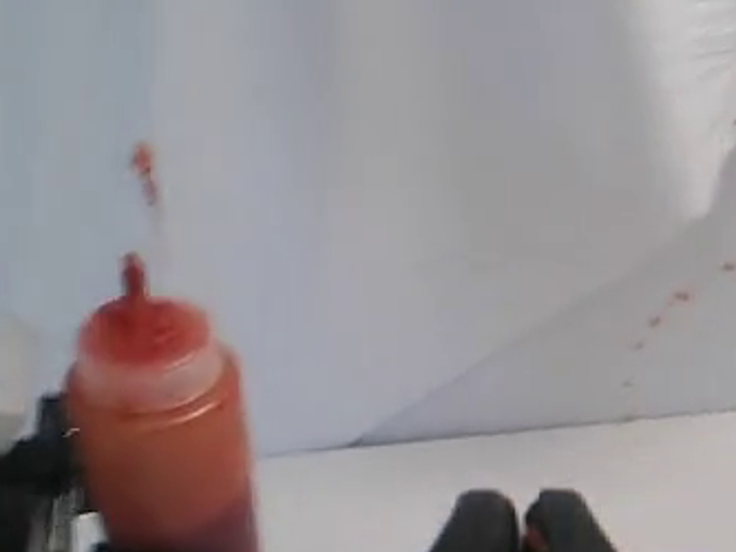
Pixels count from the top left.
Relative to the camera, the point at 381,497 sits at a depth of 821 millimeters.
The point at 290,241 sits 824 millimeters from the camera.
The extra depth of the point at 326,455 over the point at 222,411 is 500 millimeters.
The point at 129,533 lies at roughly 433 millimeters from the camera.
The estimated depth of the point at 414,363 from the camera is 842 millimeters.
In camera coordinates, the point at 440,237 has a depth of 769 millimeters.
